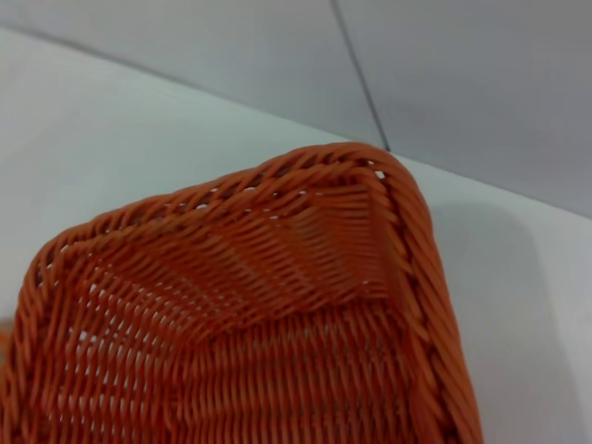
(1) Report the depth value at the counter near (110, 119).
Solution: 47.6 cm
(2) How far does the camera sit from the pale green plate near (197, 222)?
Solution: can't see any pale green plate
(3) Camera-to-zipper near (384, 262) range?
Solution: zipper not found
